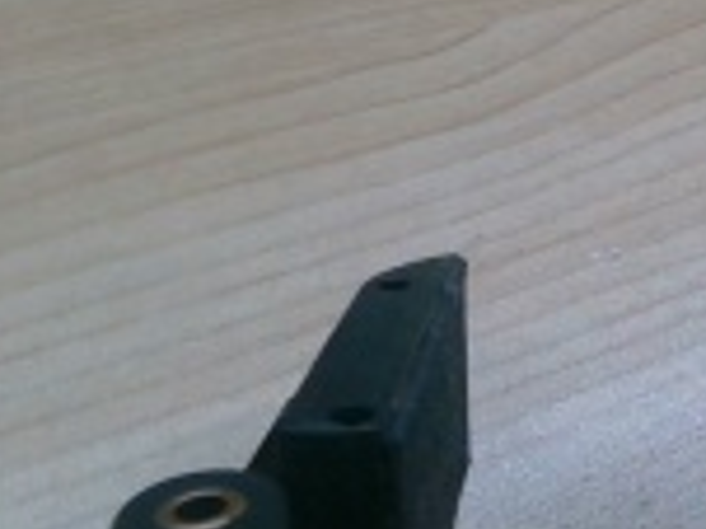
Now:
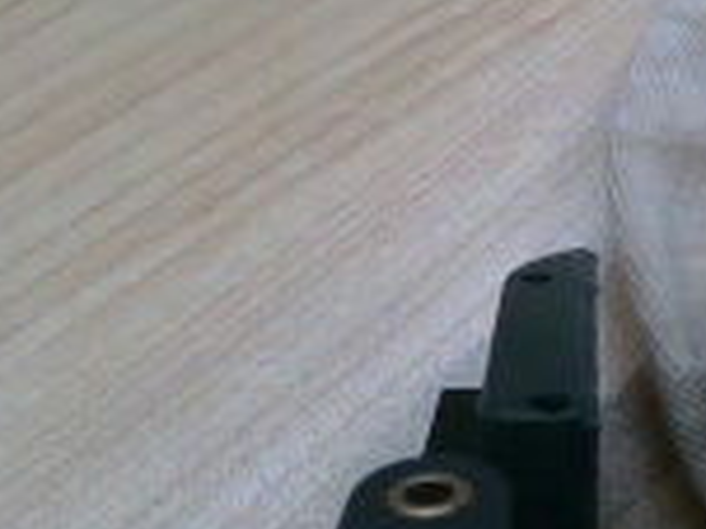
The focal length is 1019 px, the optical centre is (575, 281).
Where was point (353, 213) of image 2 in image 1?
out of view
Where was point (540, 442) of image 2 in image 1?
on the gripper
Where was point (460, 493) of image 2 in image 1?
on the gripper
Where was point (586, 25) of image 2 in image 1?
out of view
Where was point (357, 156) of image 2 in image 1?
out of view
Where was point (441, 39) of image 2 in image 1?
out of view
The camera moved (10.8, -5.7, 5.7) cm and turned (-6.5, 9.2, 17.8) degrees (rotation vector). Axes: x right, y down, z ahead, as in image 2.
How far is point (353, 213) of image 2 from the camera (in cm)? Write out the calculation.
Match in image 1: out of view, so can't triangulate
Depth by eye: about 13.0 cm
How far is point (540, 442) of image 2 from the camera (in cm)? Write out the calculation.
Match in image 1: it moves with the camera, so can't triangulate
Depth by eye: about 7.3 cm
